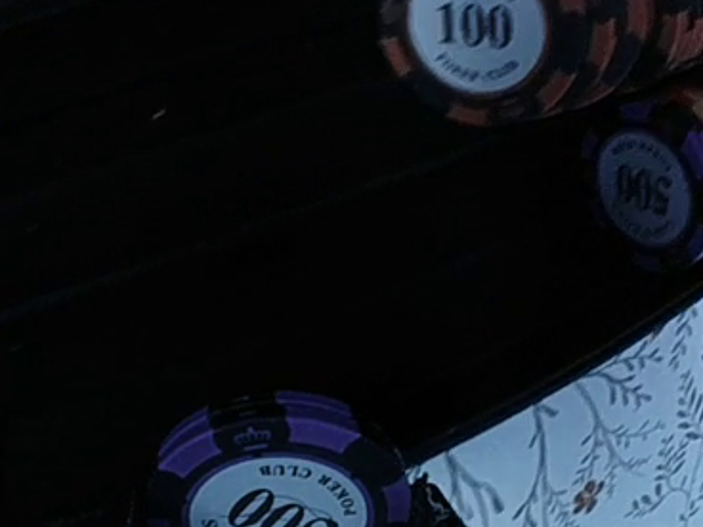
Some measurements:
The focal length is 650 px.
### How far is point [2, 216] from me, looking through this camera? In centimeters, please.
The camera is 9.3 cm from point [2, 216].

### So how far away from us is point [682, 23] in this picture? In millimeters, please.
About 105 mm from the camera.

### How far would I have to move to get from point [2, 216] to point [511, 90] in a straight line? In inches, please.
Roughly 3.5 in.

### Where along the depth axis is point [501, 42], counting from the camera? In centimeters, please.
That's 10.5 cm.

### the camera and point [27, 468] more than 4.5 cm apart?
yes

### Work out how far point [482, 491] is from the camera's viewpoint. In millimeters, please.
Somewhere near 181 mm.

